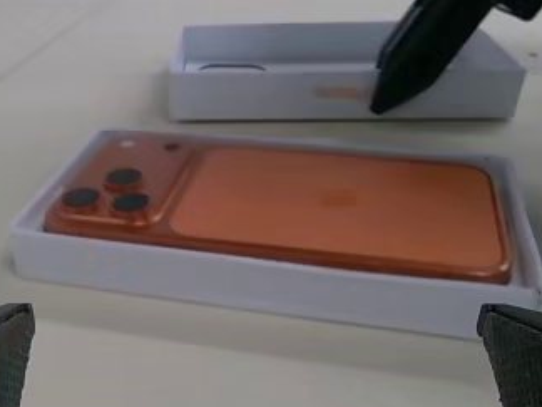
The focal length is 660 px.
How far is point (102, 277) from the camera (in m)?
0.24
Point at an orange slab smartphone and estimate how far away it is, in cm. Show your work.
Pixel: (308, 206)
Edge pixels: (71, 183), (504, 225)
Apparent size = sqrt((504 - 71)^2 + (225 - 183)^2) = 435 px
Actual size: about 15.8 cm
Distance = focal length * actual size / apparent size = 660 * 15.8 / 435 = 24.0 cm
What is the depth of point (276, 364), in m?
0.20
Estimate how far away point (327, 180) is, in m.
0.26
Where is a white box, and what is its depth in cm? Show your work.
Pixel: (208, 81)
Edge pixels: (171, 71), (524, 71)
Apparent size = 524 - 171 = 353 px
Actual size: about 17.6 cm
Distance = focal length * actual size / apparent size = 660 * 17.6 / 353 = 32.9 cm
